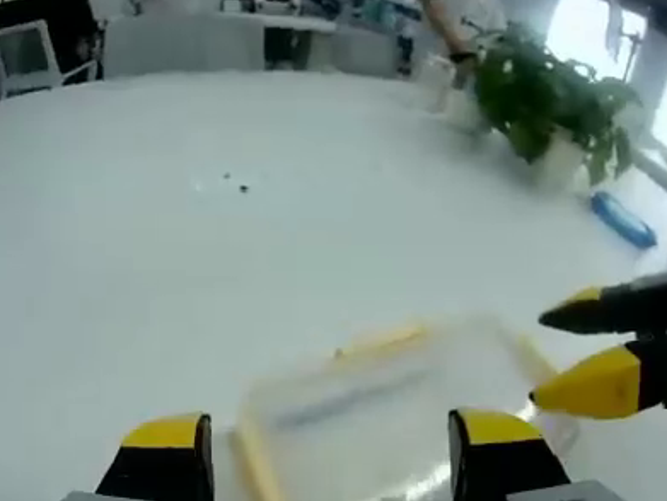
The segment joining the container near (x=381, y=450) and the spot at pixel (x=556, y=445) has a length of 0.149 m.
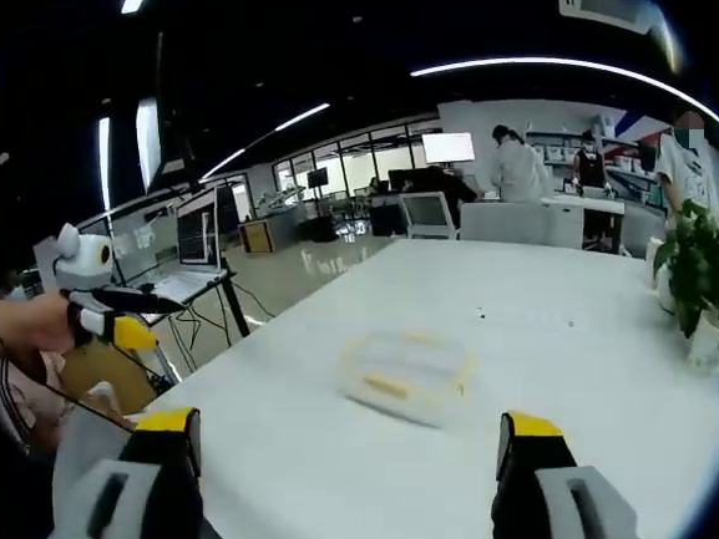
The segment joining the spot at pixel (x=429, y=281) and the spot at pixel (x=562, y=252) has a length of 0.585 m.
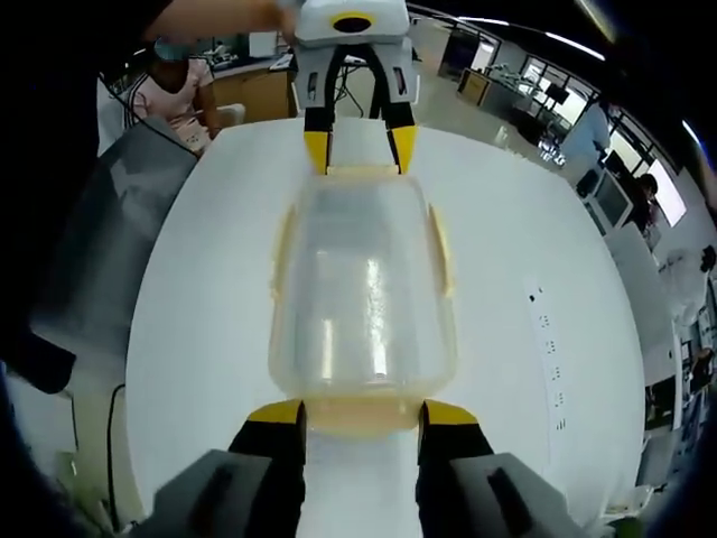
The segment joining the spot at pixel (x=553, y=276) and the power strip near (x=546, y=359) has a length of 0.171 m.
